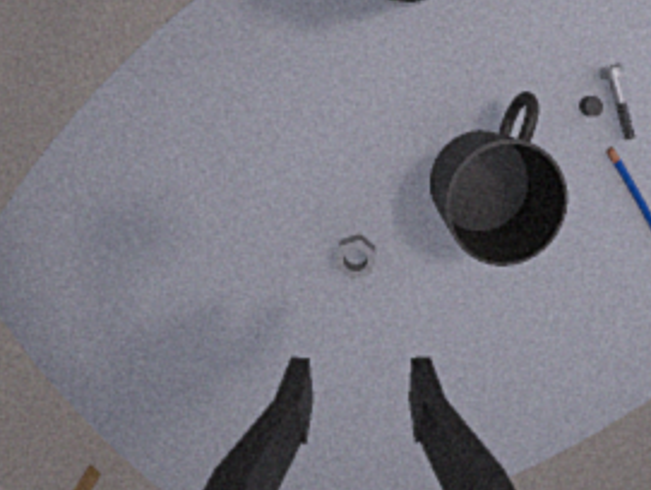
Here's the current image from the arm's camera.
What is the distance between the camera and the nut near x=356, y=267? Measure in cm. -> 35.1
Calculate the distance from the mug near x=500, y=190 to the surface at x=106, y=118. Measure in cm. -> 36.6
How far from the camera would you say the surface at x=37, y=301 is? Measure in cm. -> 42.3
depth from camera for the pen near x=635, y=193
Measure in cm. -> 29.6
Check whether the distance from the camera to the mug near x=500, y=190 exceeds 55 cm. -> Nope
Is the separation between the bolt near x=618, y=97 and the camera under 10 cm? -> Nope
